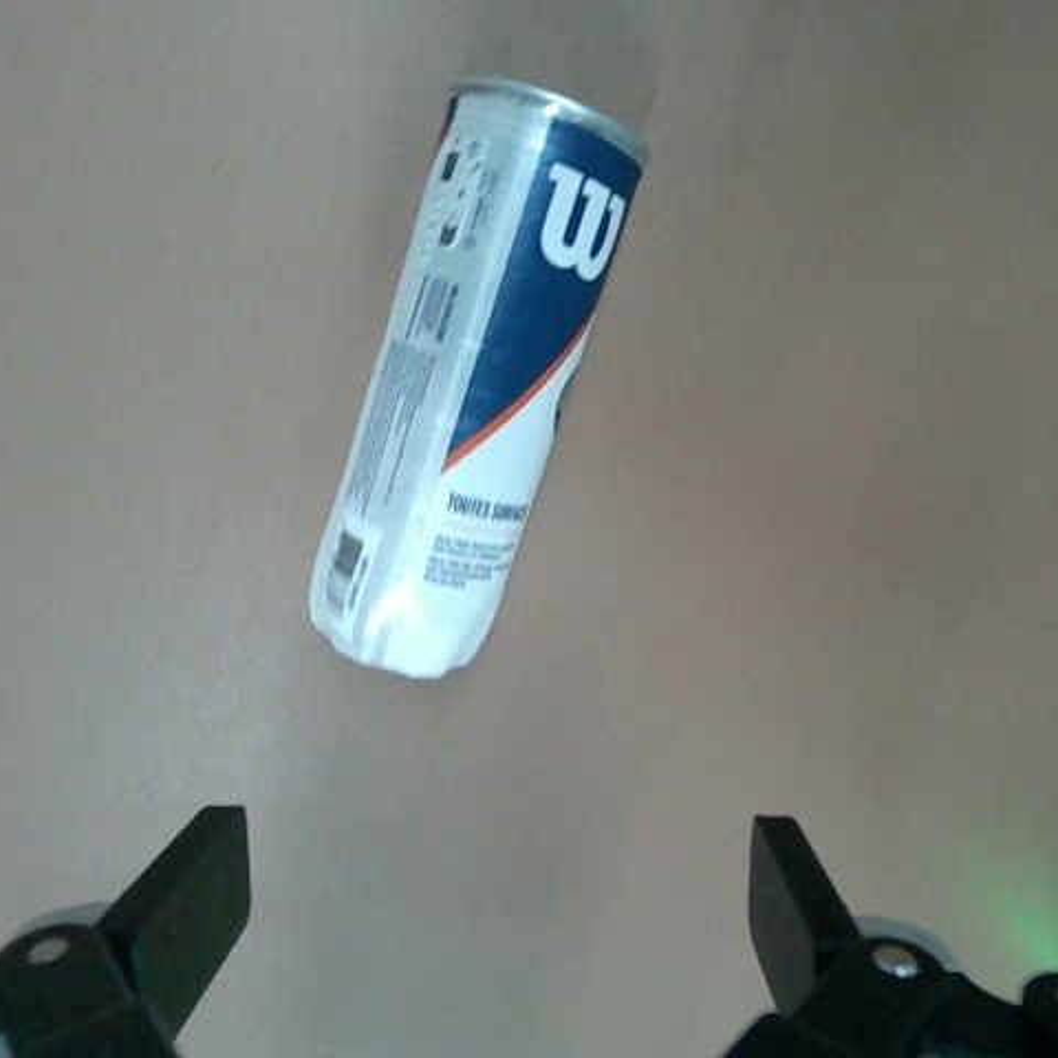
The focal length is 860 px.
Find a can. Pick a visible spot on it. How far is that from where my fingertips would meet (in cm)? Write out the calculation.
Where the fingertips would meet: pixel (499, 861), depth ≈ 16.4 cm
Can: pixel (470, 382), depth ≈ 29.8 cm
Forward = object depth - fingertip depth = 29.8 - 16.4 = 13.4 cm
Right of the fingertips ≈ -1.9 cm
Down from the fingertips ≈ -11.7 cm
Total distance = √(forward² + right² + down²) = √(13.4² + (-1.9)² + (-11.7)²) = 17.9 cm
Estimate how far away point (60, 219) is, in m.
0.326
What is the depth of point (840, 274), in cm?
38.6
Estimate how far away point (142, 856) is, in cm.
40.3
